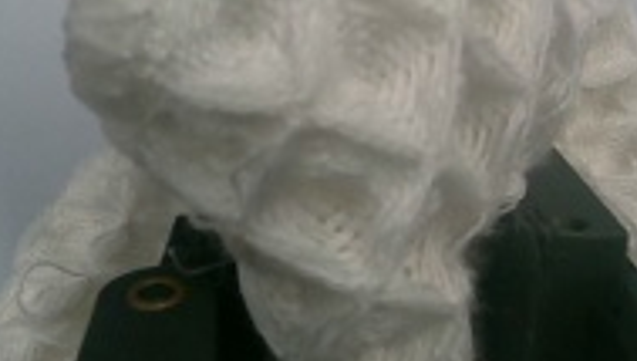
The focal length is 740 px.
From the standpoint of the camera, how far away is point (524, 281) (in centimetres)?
8.0

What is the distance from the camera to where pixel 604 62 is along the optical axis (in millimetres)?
125

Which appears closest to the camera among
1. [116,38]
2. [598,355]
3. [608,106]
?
[116,38]

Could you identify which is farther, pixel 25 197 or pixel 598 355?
pixel 25 197

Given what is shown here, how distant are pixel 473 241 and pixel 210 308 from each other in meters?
0.031

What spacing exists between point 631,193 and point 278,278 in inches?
2.69

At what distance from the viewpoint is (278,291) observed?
0.071 m

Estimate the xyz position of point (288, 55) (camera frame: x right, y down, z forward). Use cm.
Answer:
(-0.3, -1.1, 6.2)

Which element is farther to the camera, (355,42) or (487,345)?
(487,345)

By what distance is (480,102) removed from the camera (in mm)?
74

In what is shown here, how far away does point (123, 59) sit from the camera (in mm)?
60

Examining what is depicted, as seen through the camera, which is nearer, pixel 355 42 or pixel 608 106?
pixel 355 42

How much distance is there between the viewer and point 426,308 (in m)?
0.074

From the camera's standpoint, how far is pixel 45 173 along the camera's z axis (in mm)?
210

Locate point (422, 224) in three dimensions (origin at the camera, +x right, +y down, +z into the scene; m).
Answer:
(0.010, 0.004, 0.073)

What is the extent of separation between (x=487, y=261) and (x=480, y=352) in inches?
0.47

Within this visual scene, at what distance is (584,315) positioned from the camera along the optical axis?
0.079 m

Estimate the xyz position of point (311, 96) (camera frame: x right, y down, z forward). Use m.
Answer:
(-0.001, -0.007, 0.062)

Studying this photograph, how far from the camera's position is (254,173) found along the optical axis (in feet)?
0.212

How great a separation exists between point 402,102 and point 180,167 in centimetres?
2.1

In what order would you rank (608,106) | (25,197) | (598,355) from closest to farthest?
(598,355)
(608,106)
(25,197)

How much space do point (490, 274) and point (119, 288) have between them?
4.2cm
